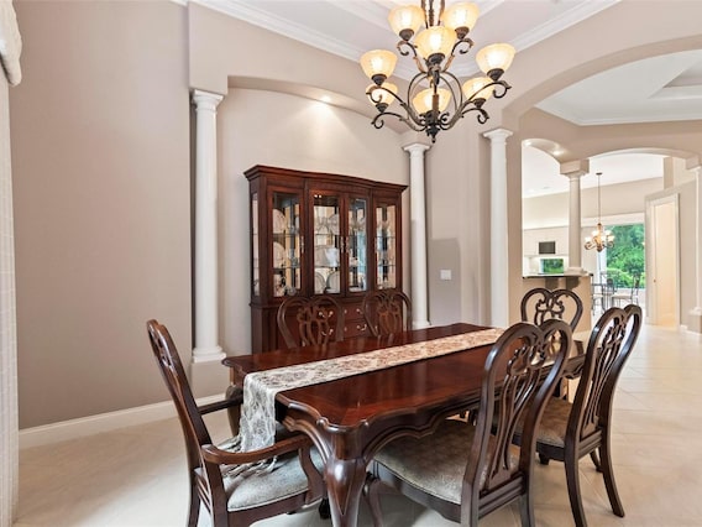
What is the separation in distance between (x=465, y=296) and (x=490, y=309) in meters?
0.31

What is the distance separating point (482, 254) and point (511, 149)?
1608 mm

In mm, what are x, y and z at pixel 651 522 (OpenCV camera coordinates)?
(1384, 1190, 1813)

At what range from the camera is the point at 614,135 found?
590 centimetres

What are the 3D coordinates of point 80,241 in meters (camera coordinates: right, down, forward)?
(-1.92, -0.15, 2.96)

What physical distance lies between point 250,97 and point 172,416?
2852 millimetres

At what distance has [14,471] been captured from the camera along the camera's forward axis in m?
2.00

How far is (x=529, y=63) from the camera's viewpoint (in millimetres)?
3850

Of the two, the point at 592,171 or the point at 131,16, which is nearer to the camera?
the point at 131,16

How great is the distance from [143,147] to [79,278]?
108cm

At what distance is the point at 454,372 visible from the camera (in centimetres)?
181

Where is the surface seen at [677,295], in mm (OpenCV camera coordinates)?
(5549, 534, 6675)

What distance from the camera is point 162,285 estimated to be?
3267 millimetres

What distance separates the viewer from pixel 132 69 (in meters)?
3.16

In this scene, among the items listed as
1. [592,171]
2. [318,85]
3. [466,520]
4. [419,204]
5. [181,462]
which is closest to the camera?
[466,520]

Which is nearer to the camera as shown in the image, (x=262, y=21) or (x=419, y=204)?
(x=262, y=21)

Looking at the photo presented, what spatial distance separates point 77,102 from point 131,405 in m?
2.25

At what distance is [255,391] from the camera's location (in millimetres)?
1675

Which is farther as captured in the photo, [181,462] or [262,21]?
[262,21]

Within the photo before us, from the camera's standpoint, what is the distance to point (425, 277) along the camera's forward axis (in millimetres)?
4744

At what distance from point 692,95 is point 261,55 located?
218 inches

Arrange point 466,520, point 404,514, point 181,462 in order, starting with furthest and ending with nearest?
point 181,462, point 404,514, point 466,520

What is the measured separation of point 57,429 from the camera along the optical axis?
2861mm
